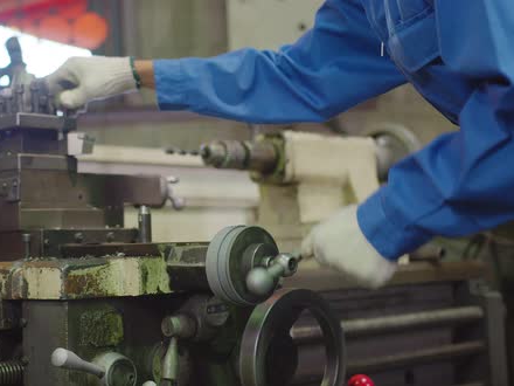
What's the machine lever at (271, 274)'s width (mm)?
30
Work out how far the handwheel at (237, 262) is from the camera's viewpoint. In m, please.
1.538
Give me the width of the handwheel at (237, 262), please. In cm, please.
10.4
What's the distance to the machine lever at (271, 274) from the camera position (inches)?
59.7
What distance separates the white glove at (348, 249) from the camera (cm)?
162.5
